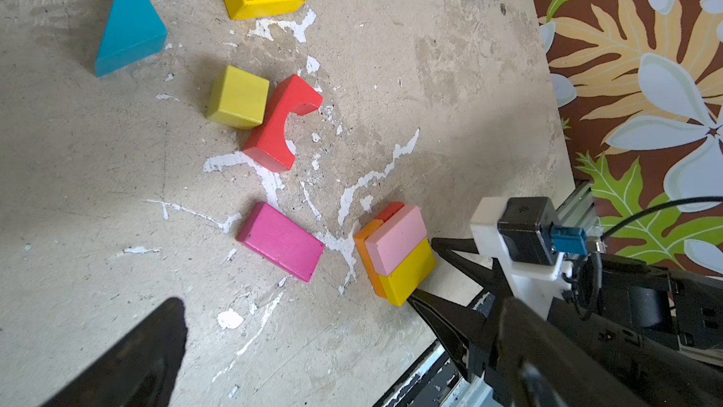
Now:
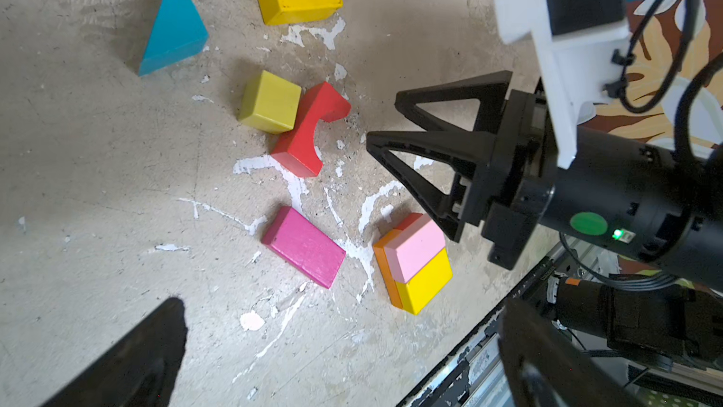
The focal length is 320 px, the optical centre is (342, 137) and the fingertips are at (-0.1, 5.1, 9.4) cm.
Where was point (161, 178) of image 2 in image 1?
[127, 180]
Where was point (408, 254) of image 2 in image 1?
[389, 246]
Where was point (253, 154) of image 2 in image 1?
[224, 151]
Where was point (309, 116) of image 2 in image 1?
[279, 110]
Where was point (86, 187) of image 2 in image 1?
[46, 193]
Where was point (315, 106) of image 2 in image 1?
[285, 100]
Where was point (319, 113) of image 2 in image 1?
[290, 106]
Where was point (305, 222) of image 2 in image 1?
[282, 217]
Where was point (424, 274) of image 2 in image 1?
[407, 265]
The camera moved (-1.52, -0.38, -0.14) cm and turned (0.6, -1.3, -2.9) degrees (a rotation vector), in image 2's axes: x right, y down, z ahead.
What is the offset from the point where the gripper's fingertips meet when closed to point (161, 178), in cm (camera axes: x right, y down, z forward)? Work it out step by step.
Match in image 1: (127, 180)
Lens distortion: small
With the camera's turn undone = (127, 180) rotated by (-0.6, 1.3, 2.9) degrees = (135, 172)
Shift in x = 135 - 161 = -26 px
Pixels from centre = 135 - 342 = -207 px
Depth = (focal length × move right - pixels from centre × move ahead) / shift = (320 × (-1.52) - (-207) × (-0.14)) / (-26) = (-486.4 - 28.98) / (-26) = -515.38 / (-26) = 19.8 cm
Right of the camera = (x - centre x) × depth / focal length = (161 - 342) × 19.8 / 320 = -11.2 cm
Down from the camera = (y - centre y) × depth / focal length = (178 - 137) × 19.8 / 320 = 2.5 cm
Offset = (right, down, depth) - fingertips = (-11.2, 2.5, 19.8) - (-0.1, 5.1, 9.4) = (-11.1, -2.6, 10.4) cm
Would closing now pinch that exact spot? no
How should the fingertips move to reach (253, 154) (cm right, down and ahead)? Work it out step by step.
Match in image 1: (224, 151)
Lens distortion: small
With the camera's turn undone = (224, 151) rotated by (-0.6, 1.3, 2.9) degrees = (231, 148)
Shift in x = 231 - 253 = -22 px
Pixels from centre = 231 - 342 = -111 px
Depth = (focal length × move right - pixels from centre × move ahead) / shift = (320 × (-1.52) - (-111) × (-0.14)) / (-22) = (-486.4 - 15.54) / (-22) = -501.94 / (-22) = 22.8 cm
Right of the camera = (x - centre x) × depth / focal length = (253 - 342) × 22.8 / 320 = -6.3 cm
Down from the camera = (y - centre y) × depth / focal length = (154 - 137) × 22.8 / 320 = 1.2 cm
Offset = (right, down, depth) - fingertips = (-6.3, 1.2, 22.8) - (-0.1, 5.1, 9.4) = (-6.2, -3.9, 13.4) cm
Would closing now pinch that exact spot? no
